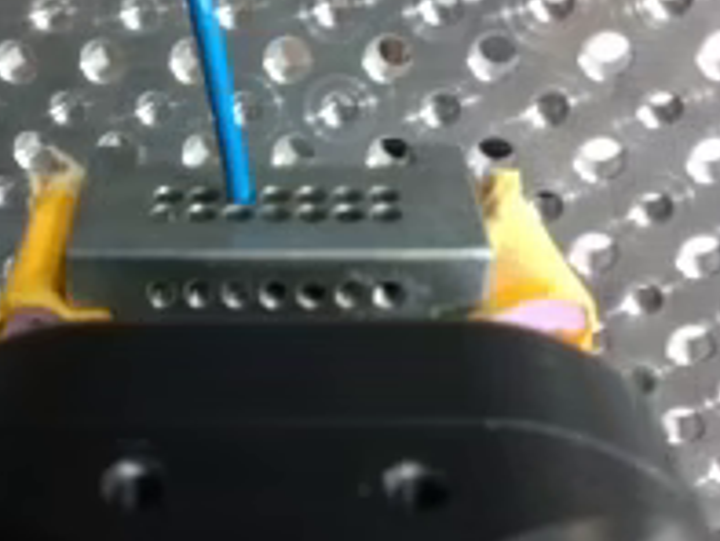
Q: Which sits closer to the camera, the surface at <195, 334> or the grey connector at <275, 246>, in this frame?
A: surface at <195, 334>
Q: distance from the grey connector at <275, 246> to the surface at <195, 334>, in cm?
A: 2.8
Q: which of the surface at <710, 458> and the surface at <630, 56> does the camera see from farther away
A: surface at <710, 458>
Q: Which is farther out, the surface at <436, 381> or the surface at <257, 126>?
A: surface at <257, 126>
